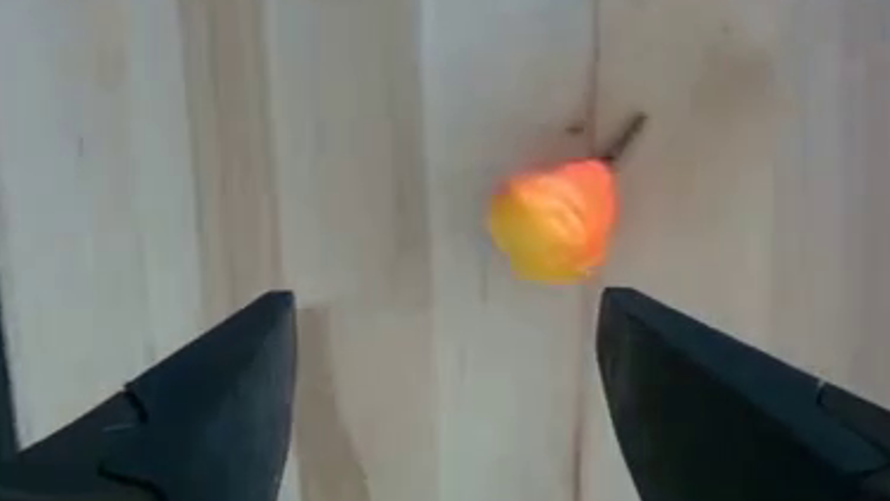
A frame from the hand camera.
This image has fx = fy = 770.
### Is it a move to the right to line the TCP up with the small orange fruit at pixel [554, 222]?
yes

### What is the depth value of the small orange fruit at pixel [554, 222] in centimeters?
The small orange fruit at pixel [554, 222] appears at a camera distance of 18.2 cm.

